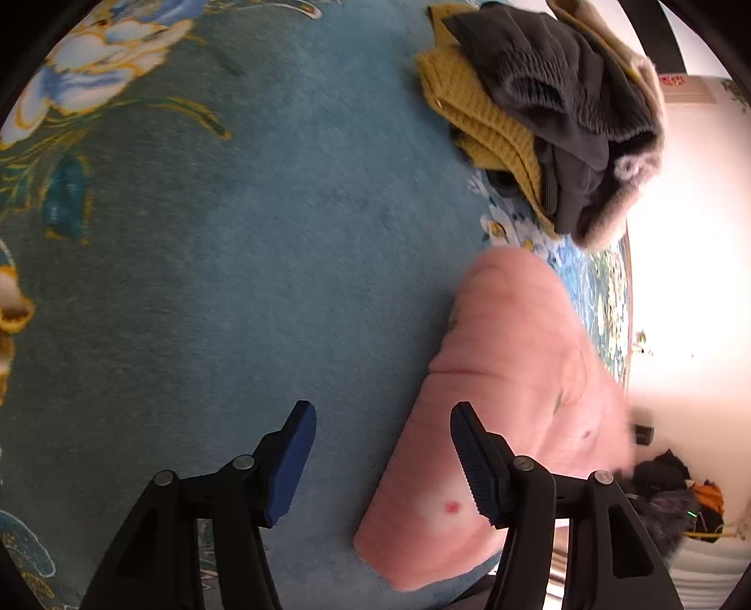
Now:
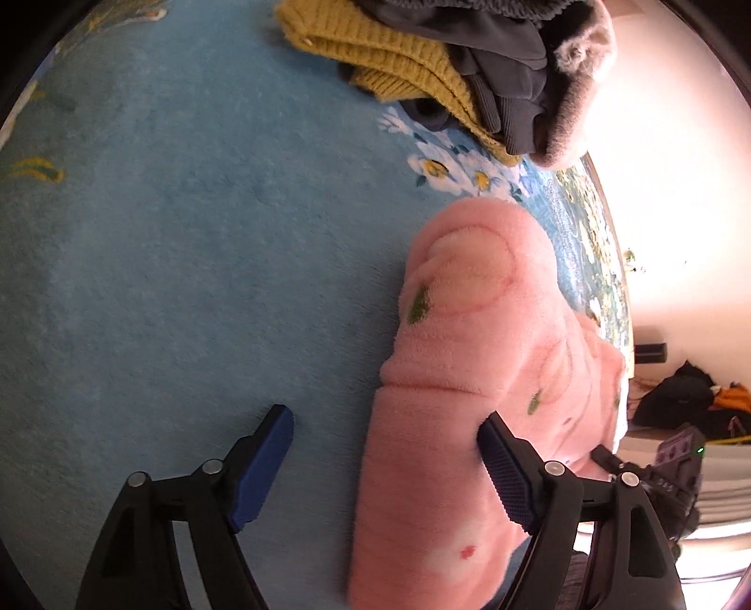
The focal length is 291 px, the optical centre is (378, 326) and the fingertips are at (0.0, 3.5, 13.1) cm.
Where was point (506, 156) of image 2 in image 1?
[552, 233]
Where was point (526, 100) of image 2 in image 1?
[581, 194]
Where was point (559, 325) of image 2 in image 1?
[568, 366]
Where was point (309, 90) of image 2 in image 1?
[427, 142]
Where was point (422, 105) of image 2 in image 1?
[501, 176]
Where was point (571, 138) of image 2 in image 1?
[607, 230]
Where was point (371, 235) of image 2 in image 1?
[445, 272]
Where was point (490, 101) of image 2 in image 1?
[553, 188]
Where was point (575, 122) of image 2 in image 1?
[614, 219]
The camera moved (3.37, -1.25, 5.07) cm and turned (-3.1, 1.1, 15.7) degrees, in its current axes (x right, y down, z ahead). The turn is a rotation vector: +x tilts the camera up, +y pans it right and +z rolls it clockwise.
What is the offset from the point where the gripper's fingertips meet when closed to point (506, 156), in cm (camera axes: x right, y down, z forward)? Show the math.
Same point in image 1: (552, 233)
Lens distortion: too large to triangulate
Estimated depth: about 23.1 cm
Right of the camera: about 12.6 cm
Down from the camera: about -16.8 cm
From the fingertips = (right, down, depth) - fingertips = (12.6, -16.8, 23.1) - (0.0, 3.5, 13.1) = (12.6, -20.3, 10.0) cm
Between the fingers? no
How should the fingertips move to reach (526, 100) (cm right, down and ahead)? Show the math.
Same point in image 1: (581, 194)
Lens distortion: too large to triangulate
Estimated depth: about 15.0 cm
Right of the camera: about 11.4 cm
Down from the camera: about -17.5 cm
From the fingertips = (right, down, depth) - fingertips = (11.4, -17.5, 15.0) - (0.0, 3.5, 13.1) = (11.4, -21.0, 1.9) cm
Between the fingers? no
